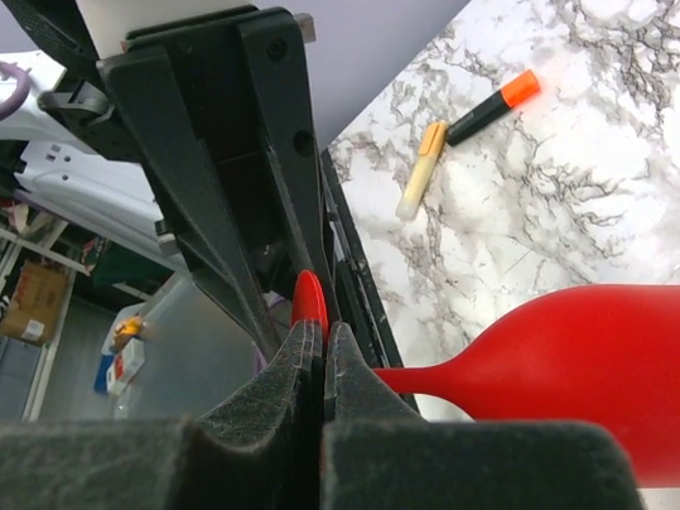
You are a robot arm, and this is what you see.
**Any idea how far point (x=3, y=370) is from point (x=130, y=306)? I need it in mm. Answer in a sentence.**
The vector from point (x=3, y=370) to point (x=130, y=306) has a length of 817 mm.

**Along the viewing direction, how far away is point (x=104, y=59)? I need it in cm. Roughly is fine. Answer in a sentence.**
The estimated depth of point (x=104, y=59) from the camera is 16 cm.

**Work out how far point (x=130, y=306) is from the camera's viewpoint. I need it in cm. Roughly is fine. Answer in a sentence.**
From where the picture was taken, point (x=130, y=306) is about 277 cm away.

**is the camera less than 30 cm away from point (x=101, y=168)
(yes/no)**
no

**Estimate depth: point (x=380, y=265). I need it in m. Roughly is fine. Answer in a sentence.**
From the viewpoint of this photo, point (x=380, y=265) is 0.54 m away.

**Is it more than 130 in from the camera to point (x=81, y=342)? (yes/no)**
no

